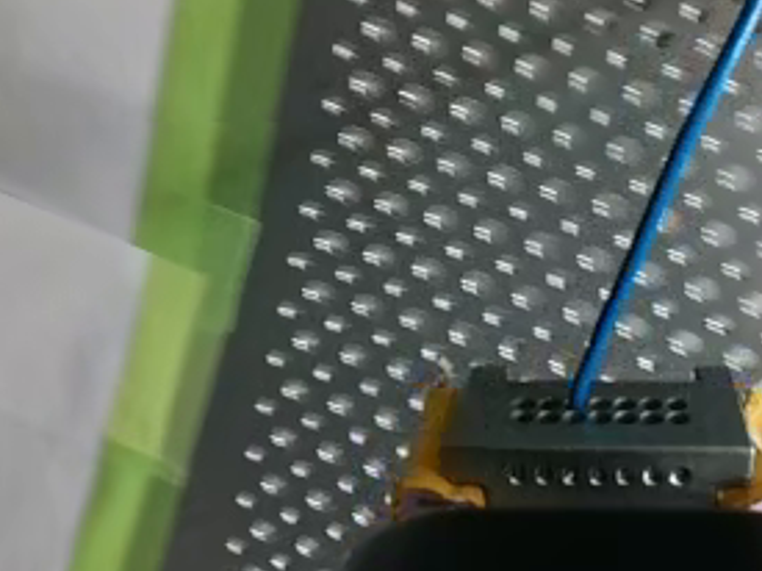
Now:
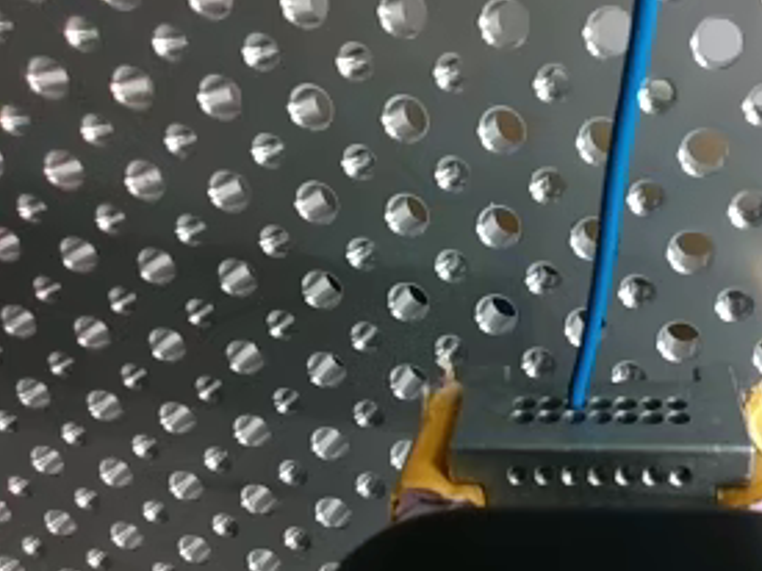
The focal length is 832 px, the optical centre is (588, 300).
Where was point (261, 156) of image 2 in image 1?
hidden
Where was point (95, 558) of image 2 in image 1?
out of view
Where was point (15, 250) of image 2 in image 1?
[331, 507]
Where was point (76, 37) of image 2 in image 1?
[417, 404]
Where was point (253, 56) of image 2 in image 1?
hidden
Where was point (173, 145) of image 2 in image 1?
hidden
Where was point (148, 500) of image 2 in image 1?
out of view
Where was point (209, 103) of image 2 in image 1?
hidden
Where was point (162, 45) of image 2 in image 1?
hidden
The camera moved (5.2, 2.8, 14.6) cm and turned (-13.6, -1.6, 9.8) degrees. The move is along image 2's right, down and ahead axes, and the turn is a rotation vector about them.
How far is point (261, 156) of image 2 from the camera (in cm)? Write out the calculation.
In image 1: hidden, so can't triangulate
Depth ≈ 17.7 cm
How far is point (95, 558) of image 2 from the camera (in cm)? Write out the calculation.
In image 1: out of view, so can't triangulate
Depth ≈ 23.2 cm
